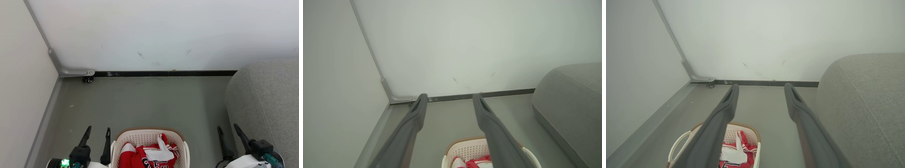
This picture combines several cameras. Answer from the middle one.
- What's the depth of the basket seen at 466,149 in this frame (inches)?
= 18.5
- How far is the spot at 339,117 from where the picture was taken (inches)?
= 16.5
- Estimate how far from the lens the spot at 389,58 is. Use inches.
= 27.9
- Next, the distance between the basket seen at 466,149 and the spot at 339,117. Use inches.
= 20.6
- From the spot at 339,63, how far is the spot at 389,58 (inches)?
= 11.2
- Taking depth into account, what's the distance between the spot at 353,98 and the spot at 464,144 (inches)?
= 21.2
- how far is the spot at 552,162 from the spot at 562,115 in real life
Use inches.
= 9.0
